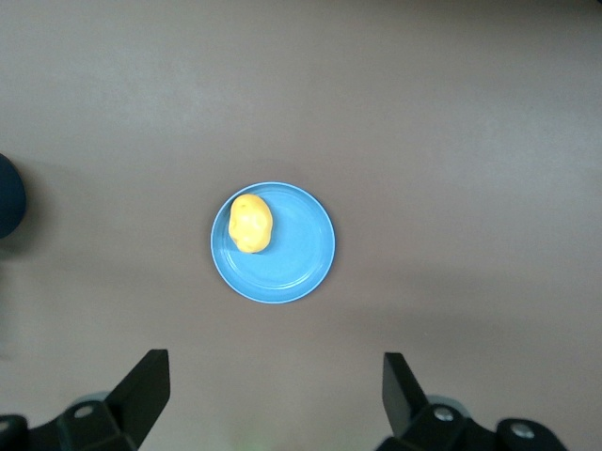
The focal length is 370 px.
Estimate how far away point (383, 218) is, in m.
0.601
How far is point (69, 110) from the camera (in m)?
0.574
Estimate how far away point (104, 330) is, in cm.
63.8
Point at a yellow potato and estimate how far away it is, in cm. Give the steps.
Location: (249, 227)
Endpoints: (250, 194), (250, 252)
Apparent span = 252 - 194 = 58 px
Real span: about 8.8 cm
Distance = focal length * real span / apparent span = 370 * 8.8 / 58 = 56.1 cm
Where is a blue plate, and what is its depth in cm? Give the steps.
Location: (283, 272)
Endpoints: (211, 242), (334, 242)
Apparent span = 334 - 211 = 123 px
Real span: about 20.0 cm
Distance = focal length * real span / apparent span = 370 * 20.0 / 123 = 60.2 cm
